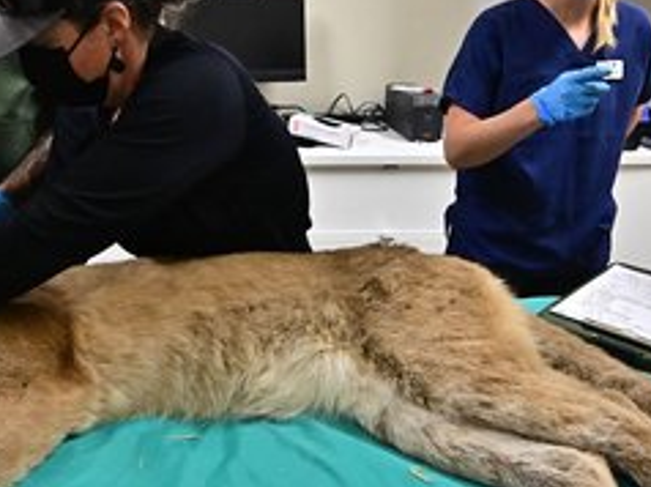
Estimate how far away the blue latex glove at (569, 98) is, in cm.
179.9
